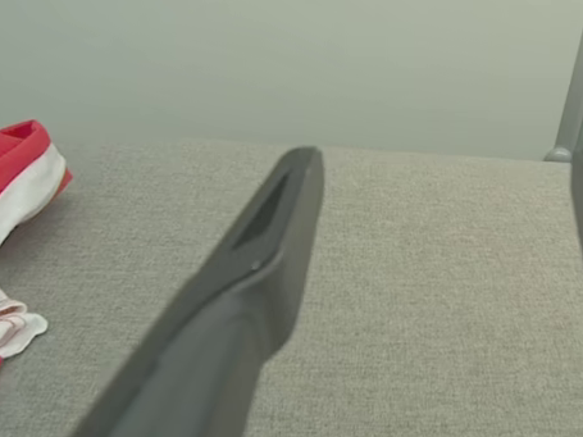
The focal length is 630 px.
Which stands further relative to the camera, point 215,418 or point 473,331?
point 473,331

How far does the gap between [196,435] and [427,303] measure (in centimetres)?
27.9

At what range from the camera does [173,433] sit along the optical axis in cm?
7.0

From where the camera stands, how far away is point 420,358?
306 mm

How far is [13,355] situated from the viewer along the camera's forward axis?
1.039ft

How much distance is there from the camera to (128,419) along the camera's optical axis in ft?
0.228

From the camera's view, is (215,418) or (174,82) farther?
(174,82)

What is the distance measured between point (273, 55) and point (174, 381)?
726 millimetres

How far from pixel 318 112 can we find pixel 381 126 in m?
0.083

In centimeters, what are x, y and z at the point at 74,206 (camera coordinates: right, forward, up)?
(-12.9, 41.8, 0.9)

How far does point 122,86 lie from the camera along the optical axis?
31.61 inches

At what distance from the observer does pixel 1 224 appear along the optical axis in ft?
1.109

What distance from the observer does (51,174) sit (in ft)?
1.233

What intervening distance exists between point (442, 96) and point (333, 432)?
1.908ft

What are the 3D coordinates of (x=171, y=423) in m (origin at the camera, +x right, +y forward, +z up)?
(-0.012, 0.071, -0.021)

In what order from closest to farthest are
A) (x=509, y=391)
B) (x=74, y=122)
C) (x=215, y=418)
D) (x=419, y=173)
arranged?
(x=215, y=418) → (x=509, y=391) → (x=419, y=173) → (x=74, y=122)

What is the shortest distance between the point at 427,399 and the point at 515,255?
127 mm

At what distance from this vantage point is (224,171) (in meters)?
0.463

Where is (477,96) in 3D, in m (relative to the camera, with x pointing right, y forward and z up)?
(0.238, 0.771, 0.156)

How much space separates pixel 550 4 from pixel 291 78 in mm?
335

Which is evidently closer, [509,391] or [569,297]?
[509,391]

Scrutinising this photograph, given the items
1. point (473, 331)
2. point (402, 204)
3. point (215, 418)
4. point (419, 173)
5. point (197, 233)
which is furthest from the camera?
point (419, 173)

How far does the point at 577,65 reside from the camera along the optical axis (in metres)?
0.738
